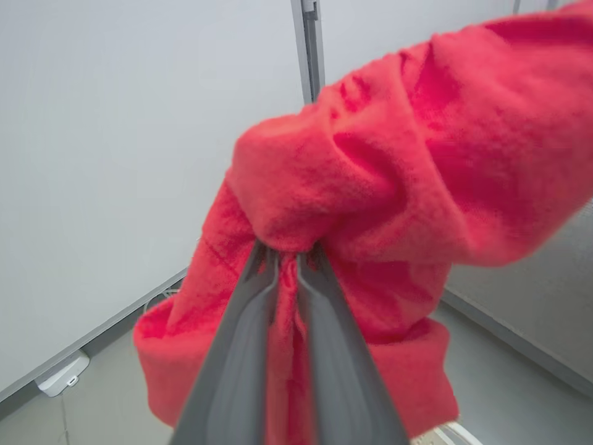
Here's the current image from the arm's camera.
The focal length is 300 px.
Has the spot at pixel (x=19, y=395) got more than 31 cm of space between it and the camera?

Yes

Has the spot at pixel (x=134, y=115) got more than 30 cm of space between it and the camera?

Yes

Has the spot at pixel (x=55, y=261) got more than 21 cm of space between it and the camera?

Yes

